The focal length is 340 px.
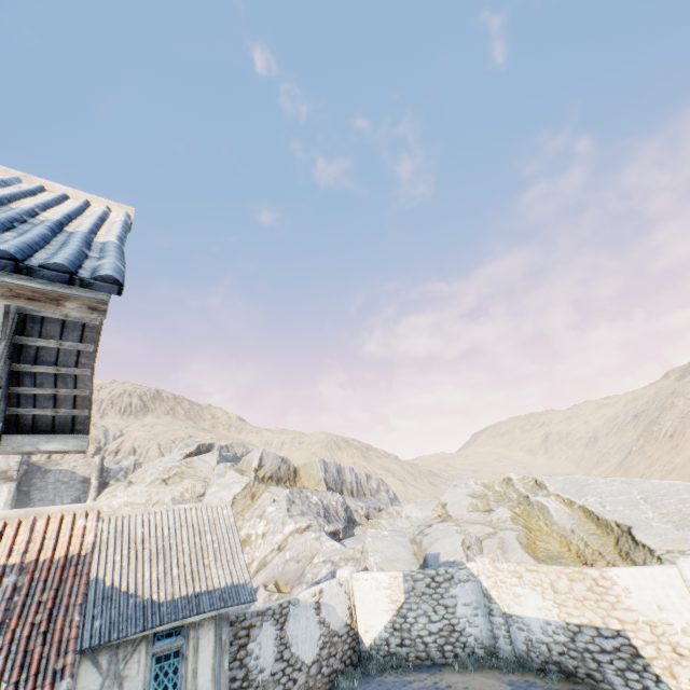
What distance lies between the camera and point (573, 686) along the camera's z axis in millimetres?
10234

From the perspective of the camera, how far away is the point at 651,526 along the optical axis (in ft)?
42.0

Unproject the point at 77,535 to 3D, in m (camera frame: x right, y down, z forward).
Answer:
(-5.46, 3.88, 7.03)

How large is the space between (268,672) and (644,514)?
1485 cm

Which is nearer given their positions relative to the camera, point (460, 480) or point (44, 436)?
point (44, 436)

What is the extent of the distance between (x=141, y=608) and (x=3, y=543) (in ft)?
14.7

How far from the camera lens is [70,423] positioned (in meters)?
5.55

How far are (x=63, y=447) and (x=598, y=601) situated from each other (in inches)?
566

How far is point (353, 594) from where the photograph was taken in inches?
570

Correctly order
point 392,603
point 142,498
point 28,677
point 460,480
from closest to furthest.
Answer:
point 28,677
point 392,603
point 460,480
point 142,498

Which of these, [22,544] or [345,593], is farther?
[345,593]

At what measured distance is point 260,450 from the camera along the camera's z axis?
3603cm

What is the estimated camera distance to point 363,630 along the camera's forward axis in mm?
13938

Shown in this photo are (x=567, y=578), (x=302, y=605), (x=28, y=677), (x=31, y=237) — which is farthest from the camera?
(x=302, y=605)

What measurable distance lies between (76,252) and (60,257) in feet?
1.02

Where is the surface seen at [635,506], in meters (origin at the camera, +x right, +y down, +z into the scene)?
(11.97, 6.64, 14.22)

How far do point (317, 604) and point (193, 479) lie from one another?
29.8m

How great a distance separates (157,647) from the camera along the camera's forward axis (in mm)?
9148

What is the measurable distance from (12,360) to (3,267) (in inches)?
162

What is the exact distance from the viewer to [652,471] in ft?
188

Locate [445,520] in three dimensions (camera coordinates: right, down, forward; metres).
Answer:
(6.55, 11.39, 22.42)

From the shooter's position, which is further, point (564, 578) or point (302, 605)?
point (302, 605)

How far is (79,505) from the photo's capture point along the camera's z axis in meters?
7.52
